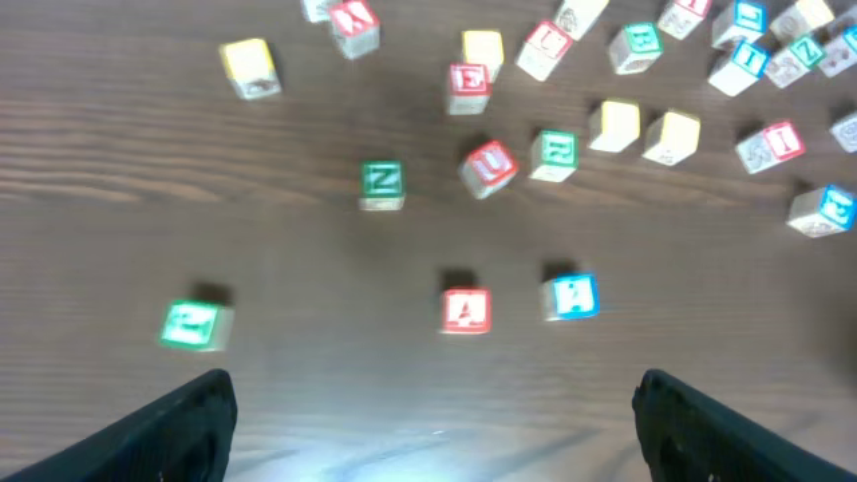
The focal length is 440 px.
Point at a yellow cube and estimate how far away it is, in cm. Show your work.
Position in the image: (484, 40)
Edge pixels: (462, 56), (504, 56)
Apparent span = 504 - 462 = 42 px
Real span ~ 3.4 cm
Depth = focal length * real span / apparent span = 440 * 3.4 / 42 = 35.6 cm
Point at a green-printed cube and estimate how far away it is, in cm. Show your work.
Position in the image: (382, 198)
Edge pixels: (382, 161), (382, 209)
Apparent span = 209 - 161 = 48 px
Real span ~ 3.6 cm
Depth = focal length * real span / apparent span = 440 * 3.6 / 48 = 33.0 cm
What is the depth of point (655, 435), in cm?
8.4
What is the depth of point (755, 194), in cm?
39.1
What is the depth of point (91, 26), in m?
0.353
